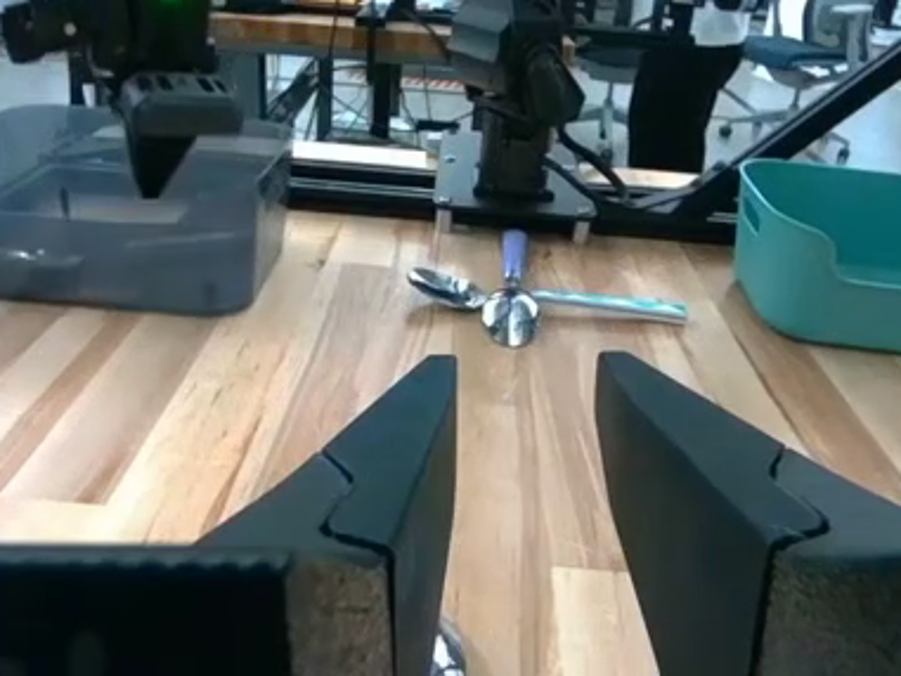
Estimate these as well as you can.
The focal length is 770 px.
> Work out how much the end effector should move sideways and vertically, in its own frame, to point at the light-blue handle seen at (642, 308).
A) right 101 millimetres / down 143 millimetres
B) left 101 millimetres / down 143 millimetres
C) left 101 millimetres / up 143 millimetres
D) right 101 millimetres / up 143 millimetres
A) right 101 millimetres / down 143 millimetres
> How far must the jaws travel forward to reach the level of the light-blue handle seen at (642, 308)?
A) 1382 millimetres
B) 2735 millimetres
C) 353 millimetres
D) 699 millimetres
C) 353 millimetres
